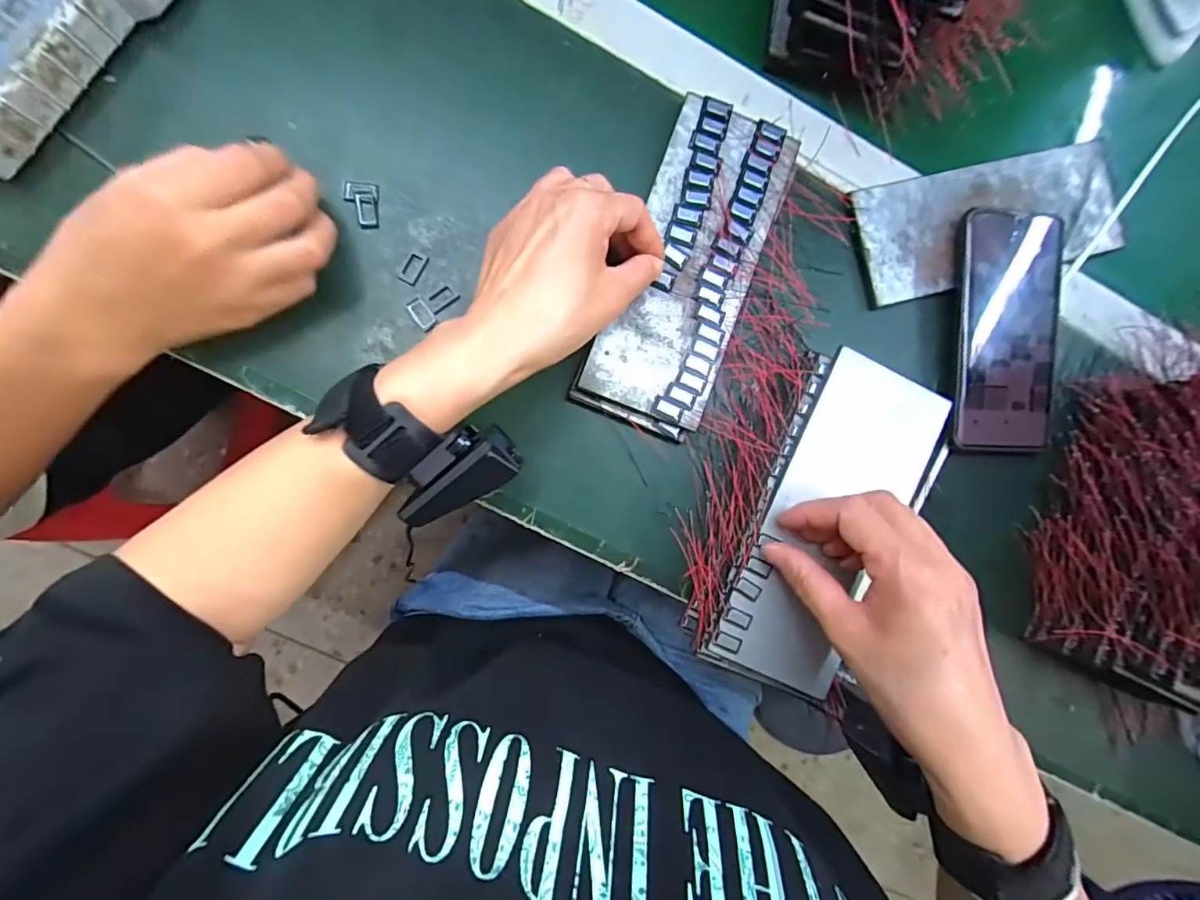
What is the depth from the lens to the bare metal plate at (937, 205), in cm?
36.8
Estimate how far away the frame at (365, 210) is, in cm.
32.0
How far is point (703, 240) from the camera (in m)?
0.327
